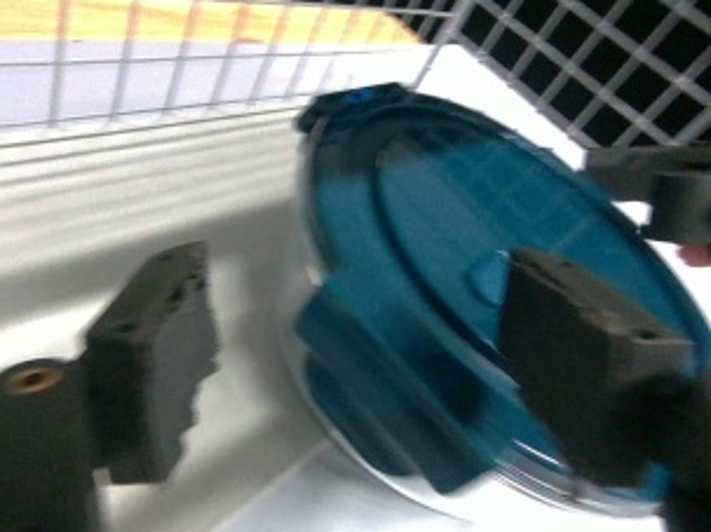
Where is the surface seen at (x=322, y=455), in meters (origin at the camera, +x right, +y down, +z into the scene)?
(-0.011, 0.063, 0.169)

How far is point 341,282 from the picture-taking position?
11.8cm

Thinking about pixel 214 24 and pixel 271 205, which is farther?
pixel 214 24

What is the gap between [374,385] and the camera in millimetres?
115

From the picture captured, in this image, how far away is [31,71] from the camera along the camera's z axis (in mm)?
204

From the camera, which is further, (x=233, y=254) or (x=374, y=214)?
(x=233, y=254)

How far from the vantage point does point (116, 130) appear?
7.97 inches

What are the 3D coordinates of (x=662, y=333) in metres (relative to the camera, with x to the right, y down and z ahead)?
(0.043, 0.010, 0.075)

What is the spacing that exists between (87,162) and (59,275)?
0.055 meters

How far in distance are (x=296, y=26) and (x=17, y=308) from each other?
11.79 inches

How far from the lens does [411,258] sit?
128mm

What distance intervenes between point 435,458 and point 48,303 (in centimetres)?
11.6

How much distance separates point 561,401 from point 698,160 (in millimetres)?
169

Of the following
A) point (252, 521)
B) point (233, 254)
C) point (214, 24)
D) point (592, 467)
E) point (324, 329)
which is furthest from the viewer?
point (214, 24)

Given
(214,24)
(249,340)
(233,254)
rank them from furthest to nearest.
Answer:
(214,24) > (233,254) > (249,340)

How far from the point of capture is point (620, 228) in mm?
201

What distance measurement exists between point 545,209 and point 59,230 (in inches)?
6.61

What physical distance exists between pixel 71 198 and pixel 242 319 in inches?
2.91

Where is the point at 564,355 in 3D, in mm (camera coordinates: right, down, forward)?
(32, 14, 83)

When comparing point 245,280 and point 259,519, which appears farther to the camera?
point 245,280

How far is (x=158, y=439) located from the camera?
2.81 inches

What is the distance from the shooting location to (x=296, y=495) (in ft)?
0.515

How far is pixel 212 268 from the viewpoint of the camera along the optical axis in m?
0.180
